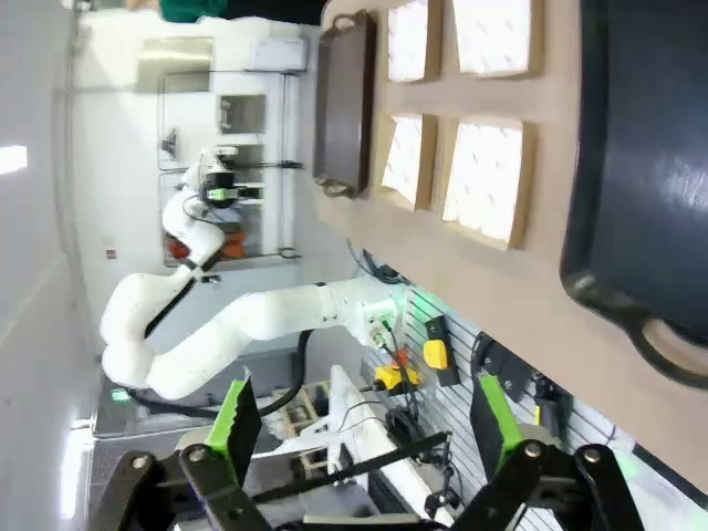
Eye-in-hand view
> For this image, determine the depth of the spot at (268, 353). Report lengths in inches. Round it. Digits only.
184
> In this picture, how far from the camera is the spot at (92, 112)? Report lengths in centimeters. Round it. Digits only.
323
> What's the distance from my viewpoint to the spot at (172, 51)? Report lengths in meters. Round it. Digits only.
3.34
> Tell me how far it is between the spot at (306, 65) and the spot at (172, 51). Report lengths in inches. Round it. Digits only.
56
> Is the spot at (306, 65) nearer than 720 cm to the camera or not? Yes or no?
Yes.
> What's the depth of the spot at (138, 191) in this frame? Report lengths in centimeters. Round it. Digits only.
373
